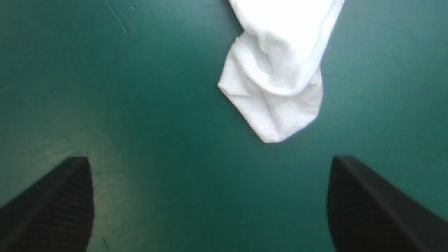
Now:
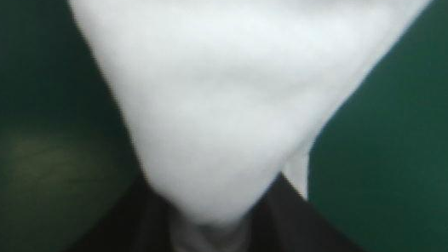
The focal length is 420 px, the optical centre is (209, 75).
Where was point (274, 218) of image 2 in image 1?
on the gripper
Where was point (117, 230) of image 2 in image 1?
on the gripper
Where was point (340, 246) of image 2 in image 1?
on the gripper
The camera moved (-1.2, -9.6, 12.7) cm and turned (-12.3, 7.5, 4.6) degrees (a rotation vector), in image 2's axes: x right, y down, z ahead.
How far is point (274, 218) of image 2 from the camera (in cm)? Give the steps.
Same point in image 1: it moves with the camera, so can't triangulate
Estimated depth ≈ 8.4 cm
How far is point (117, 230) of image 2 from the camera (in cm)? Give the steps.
Same point in image 1: it moves with the camera, so can't triangulate
Estimated depth ≈ 7.9 cm
